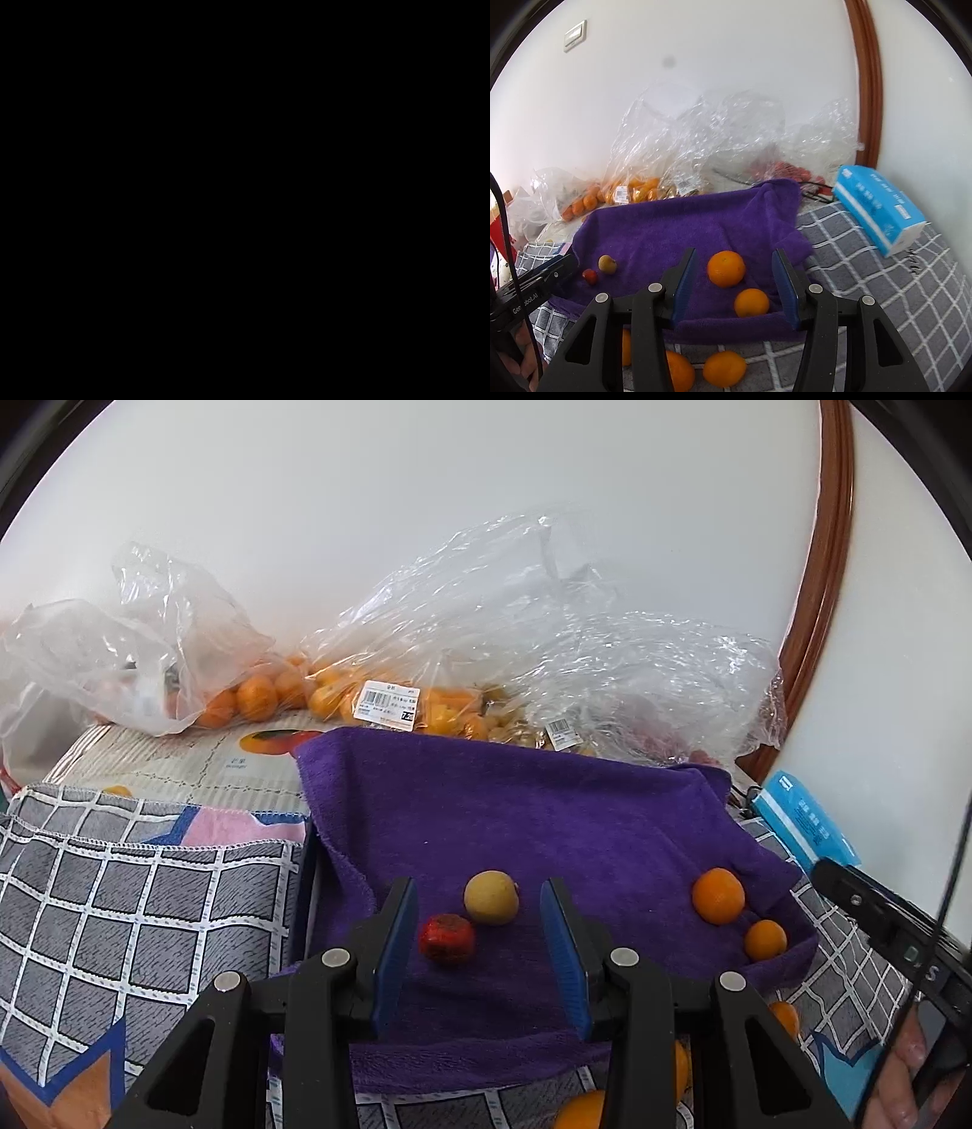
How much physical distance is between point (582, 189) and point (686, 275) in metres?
0.433

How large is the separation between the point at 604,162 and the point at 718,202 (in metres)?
0.363

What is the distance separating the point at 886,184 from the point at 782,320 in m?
0.246

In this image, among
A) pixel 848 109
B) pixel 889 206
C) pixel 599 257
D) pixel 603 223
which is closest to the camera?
pixel 889 206

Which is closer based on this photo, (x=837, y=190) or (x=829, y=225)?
(x=829, y=225)

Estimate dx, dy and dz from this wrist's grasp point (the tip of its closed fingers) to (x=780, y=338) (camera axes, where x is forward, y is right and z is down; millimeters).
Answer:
(0, 40, 81)

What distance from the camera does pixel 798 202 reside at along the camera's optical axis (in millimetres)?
290

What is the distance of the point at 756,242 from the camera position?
237mm

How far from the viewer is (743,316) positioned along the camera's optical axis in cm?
13.9

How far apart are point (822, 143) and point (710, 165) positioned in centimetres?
24.3

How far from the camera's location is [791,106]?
0.389 meters

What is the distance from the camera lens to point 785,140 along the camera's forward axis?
38.1cm

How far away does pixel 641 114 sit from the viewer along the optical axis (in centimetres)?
29.4

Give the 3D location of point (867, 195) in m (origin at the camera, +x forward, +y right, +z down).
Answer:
(0.208, 0.185, -0.014)

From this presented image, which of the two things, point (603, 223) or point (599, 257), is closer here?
point (599, 257)

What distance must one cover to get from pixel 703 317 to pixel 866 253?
204 mm

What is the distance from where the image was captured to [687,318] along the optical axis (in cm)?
15.7

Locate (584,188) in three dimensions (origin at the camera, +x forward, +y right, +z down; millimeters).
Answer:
(346, -370, -42)

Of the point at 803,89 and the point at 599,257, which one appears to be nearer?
the point at 599,257

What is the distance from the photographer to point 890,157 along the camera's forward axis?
355mm

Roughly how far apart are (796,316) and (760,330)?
0.084 metres

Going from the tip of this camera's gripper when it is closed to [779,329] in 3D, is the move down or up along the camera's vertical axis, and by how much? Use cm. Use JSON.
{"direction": "down", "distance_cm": 6.6}

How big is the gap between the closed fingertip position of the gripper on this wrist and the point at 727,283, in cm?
6.5

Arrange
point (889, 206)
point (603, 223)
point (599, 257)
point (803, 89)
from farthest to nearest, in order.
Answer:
point (803, 89)
point (603, 223)
point (599, 257)
point (889, 206)

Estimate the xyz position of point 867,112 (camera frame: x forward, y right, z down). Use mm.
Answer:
(365, 367, -257)

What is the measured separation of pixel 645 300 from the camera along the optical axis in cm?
6.3

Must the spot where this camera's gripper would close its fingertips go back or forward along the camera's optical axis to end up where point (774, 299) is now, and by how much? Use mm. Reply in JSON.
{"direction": "forward", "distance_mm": 34}
